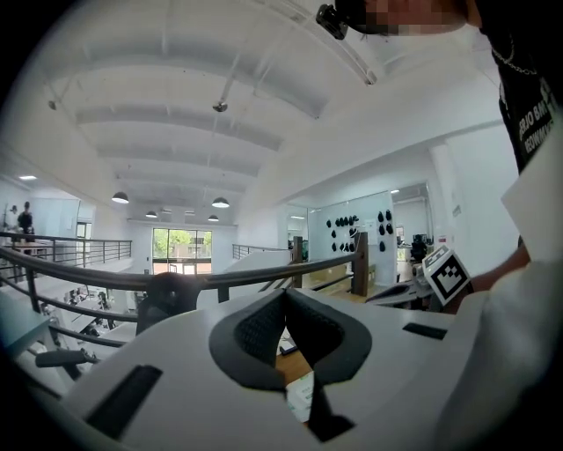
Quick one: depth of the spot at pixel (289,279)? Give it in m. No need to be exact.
2.6 m

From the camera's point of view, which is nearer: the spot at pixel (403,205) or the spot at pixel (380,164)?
the spot at pixel (380,164)

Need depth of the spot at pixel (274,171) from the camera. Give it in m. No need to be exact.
3.5 m

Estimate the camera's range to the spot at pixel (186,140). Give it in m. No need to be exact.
2.6 m

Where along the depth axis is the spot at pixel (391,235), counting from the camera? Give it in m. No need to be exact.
2.7 m

